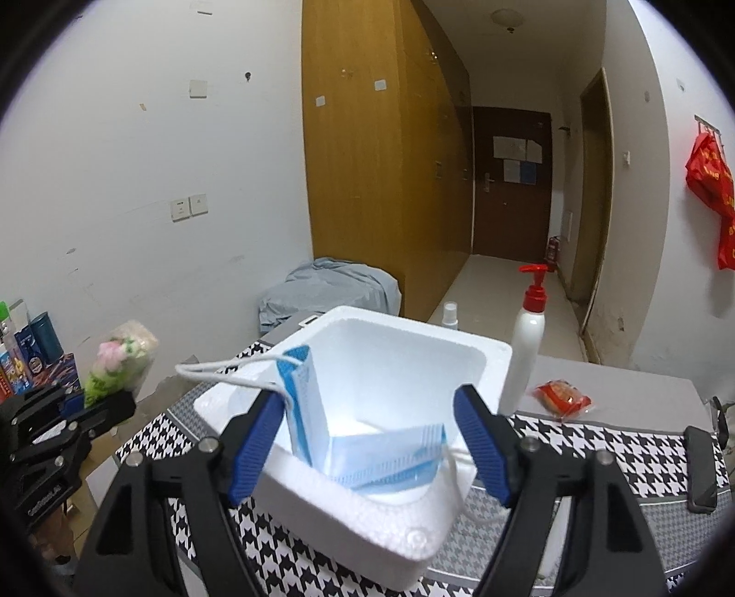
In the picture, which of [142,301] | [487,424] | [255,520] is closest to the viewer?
[487,424]

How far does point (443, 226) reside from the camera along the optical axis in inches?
83.19

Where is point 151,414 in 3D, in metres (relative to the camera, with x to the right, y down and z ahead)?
(-0.891, 0.462, 0.833)

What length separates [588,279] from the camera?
2028 mm

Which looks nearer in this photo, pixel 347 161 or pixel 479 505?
pixel 479 505

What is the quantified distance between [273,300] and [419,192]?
0.99 meters

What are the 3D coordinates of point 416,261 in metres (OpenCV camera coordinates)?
(0.284, -0.214, 1.623)

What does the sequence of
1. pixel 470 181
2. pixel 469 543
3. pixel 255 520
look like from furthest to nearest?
1. pixel 470 181
2. pixel 255 520
3. pixel 469 543

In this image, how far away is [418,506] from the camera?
0.10 meters

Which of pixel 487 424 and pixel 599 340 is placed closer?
pixel 487 424

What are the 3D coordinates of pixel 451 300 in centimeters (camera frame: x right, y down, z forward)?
(72.9, 1.4, 239.0)

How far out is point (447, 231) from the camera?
2.25 meters

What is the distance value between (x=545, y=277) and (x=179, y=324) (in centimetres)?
343.7

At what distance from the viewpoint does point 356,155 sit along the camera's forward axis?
1.32 metres

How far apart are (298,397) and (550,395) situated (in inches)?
14.20

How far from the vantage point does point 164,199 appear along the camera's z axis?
819 millimetres

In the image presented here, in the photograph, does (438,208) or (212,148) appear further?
(438,208)

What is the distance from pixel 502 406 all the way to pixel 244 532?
1.119 ft

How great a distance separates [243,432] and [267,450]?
0.02 m

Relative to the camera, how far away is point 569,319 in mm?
1964

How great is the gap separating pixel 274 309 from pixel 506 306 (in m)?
1.92

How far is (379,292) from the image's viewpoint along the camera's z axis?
1377 mm

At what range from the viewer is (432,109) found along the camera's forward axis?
1528 mm
